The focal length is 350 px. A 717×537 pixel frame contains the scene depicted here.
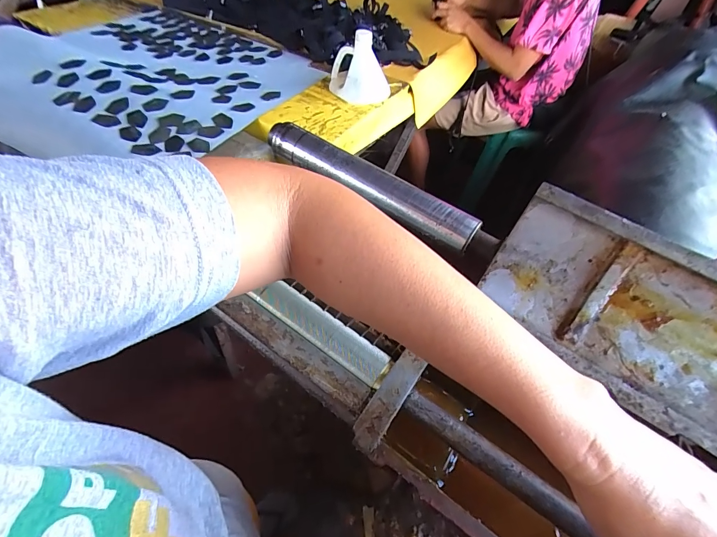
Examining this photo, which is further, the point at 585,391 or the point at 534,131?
the point at 534,131

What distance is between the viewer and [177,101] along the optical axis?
0.835m

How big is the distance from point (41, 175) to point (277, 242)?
0.344ft

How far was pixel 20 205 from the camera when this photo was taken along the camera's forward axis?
0.429 ft

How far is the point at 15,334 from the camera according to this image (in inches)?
5.34

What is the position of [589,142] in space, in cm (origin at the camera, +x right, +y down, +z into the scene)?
(75.2, -41.2, 115.0)

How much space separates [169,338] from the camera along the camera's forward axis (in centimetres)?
122.2

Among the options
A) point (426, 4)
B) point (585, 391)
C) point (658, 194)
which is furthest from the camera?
point (426, 4)

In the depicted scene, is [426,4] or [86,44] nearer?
[86,44]

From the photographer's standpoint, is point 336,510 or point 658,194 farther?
point 336,510

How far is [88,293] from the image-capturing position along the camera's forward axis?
0.145m

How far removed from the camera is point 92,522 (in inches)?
6.49

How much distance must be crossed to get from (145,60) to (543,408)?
1338 mm

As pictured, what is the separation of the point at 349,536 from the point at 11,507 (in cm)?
115.2

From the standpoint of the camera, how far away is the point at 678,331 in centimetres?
25.6

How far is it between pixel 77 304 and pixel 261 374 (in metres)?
1.246

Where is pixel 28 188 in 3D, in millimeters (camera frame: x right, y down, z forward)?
(-127, -31, 135)

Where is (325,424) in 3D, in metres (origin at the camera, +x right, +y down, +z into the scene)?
(-0.112, 0.532, 1.196)

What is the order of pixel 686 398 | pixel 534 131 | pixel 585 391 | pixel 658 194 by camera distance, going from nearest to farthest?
pixel 585 391
pixel 686 398
pixel 658 194
pixel 534 131

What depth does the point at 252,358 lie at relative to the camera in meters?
1.326

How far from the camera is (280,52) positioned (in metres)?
1.088

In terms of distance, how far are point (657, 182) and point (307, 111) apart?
0.841 meters

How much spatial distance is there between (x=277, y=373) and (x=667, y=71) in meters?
1.642
